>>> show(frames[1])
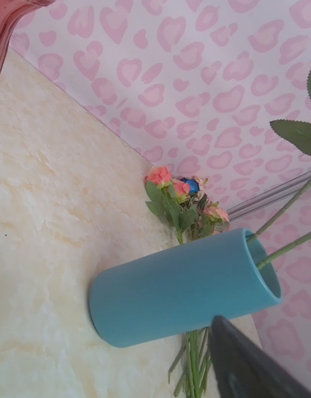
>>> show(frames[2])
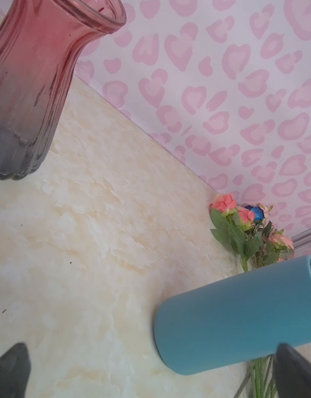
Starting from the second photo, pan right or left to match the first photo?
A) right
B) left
A) right
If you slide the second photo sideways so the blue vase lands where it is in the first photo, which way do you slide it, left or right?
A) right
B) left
B) left
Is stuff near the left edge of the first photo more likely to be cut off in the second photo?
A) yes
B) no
B) no
